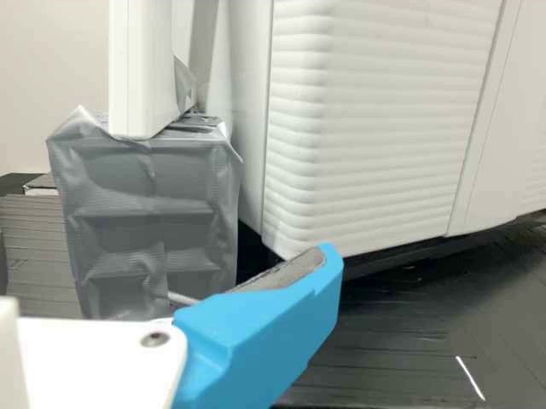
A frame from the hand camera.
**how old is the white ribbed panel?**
Can't tell from the photo.

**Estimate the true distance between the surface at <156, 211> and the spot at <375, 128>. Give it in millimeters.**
roughly 126 mm

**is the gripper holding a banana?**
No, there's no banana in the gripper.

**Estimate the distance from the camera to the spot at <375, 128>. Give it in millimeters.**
roughly 200 mm

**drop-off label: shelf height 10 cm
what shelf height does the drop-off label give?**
10 cm

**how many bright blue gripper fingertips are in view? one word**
One

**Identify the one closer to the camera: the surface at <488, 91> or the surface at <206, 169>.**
the surface at <206, 169>

